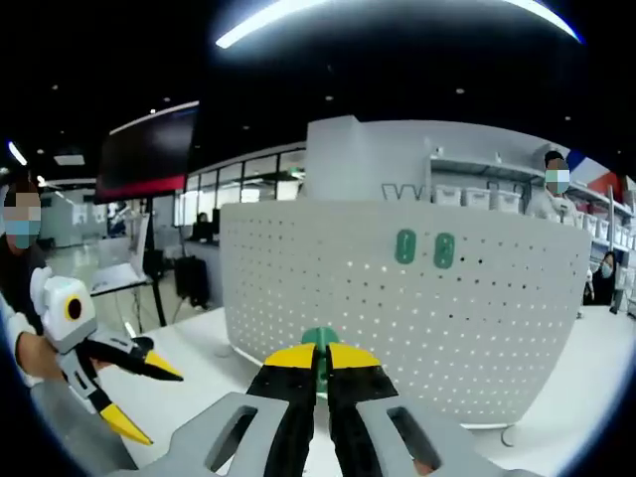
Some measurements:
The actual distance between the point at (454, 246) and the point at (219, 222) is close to 288.0cm.
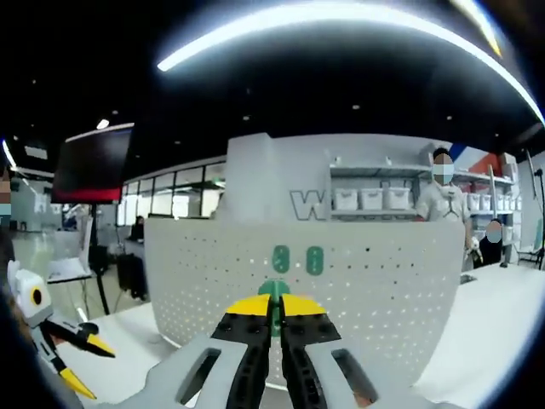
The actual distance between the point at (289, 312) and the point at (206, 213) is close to 401.1cm.
